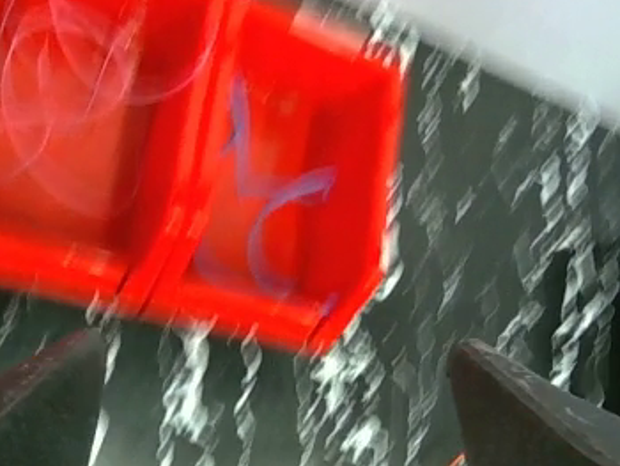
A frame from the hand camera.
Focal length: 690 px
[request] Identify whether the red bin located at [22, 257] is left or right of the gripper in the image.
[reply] left
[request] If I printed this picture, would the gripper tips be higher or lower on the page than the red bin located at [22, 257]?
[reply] lower
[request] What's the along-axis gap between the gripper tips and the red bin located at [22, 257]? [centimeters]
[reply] approx. 14 centimeters
